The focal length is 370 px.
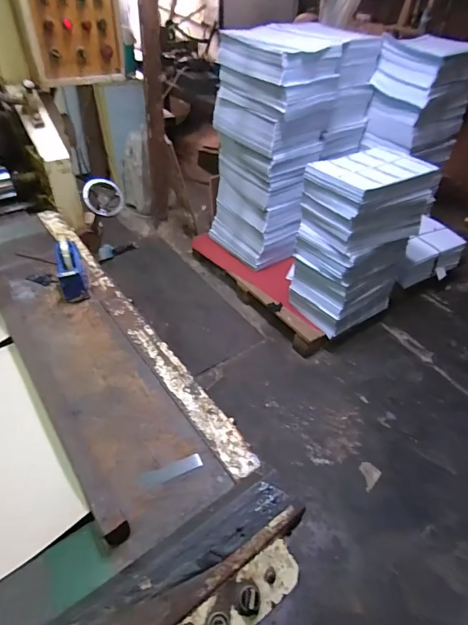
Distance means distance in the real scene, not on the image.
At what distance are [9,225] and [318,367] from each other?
1.458 metres

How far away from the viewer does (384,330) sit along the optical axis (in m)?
2.145

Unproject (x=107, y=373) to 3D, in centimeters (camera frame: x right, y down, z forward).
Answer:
(-26.6, 12.9, 78.6)

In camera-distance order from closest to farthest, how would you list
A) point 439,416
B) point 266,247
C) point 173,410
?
point 173,410 < point 439,416 < point 266,247

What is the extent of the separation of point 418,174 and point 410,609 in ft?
5.245

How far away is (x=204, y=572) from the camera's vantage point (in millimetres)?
513

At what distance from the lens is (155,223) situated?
2.769 meters

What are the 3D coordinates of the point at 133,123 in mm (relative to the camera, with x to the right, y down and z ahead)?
(-683, -1275, 2561)

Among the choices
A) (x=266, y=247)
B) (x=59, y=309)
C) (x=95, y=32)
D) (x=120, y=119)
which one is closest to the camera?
(x=59, y=309)

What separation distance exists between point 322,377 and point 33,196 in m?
1.465

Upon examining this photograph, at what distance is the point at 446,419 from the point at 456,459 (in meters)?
0.160

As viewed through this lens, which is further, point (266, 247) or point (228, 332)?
point (266, 247)

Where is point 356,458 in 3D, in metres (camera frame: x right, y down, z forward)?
(0.505, 0.601, 1.529)

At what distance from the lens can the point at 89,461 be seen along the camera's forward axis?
629mm

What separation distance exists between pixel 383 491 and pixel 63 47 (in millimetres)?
1879

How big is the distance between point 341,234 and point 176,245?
1.491 meters

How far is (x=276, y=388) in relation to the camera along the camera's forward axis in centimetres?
180.2

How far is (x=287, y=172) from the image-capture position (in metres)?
1.929

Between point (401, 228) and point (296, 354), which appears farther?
point (296, 354)

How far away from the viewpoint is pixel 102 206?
125.8 centimetres

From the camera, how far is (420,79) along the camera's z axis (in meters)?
1.839

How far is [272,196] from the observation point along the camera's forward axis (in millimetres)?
1967

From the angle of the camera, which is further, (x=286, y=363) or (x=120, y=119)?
(x=120, y=119)
